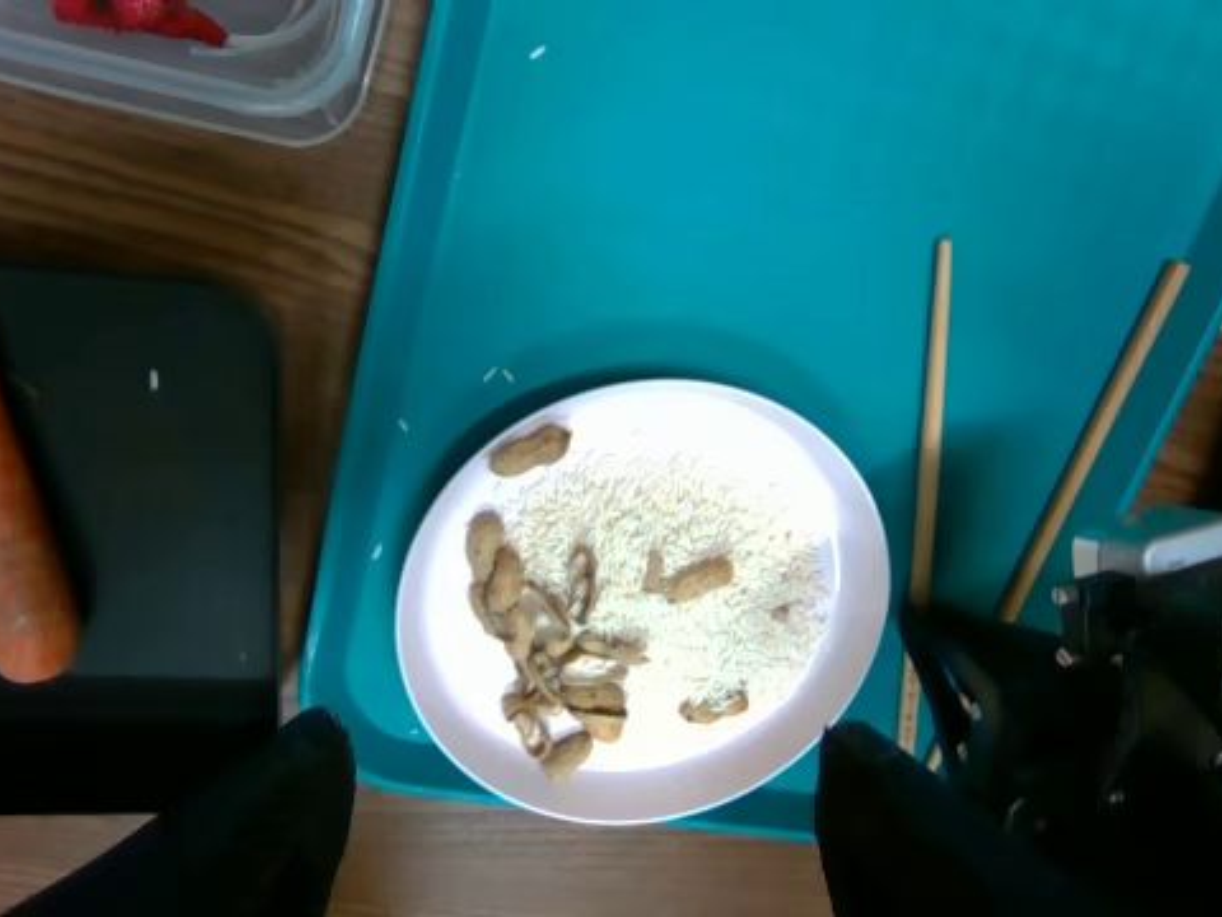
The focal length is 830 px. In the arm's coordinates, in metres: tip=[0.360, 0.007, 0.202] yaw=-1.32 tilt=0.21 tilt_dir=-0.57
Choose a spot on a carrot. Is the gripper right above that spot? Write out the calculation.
Carrot: pixel (29, 625)
Spot straight below the gripper: (493, 376)
Error right in the picture ≈ -0.154 m
Error up in the picture ≈ -0.073 m
Picture right, in the arm's axes = (cos(yaw), sin(yaw)) = (cos(-1.32), sin(-1.32)) = (0.248, -0.969)
Picture up, in the arm's axes = (-sin(yaw), cos(yaw)) = (0.969, 0.248)
Move = error right × picture right + error up × picture up = -0.154 × (0.248, -0.969) + (-0.073) × (0.969, 0.248) = (-0.109, 0.131) m
Goal = tip + move = (0.360, 0.007) + (-0.109, 0.131) = (0.251, 0.138) m
Distance to move = √((-0.109)² + 0.131²) = 0.170 m
Lined up (within 0.02 m)? 0.170 ≥ 0.02, so no
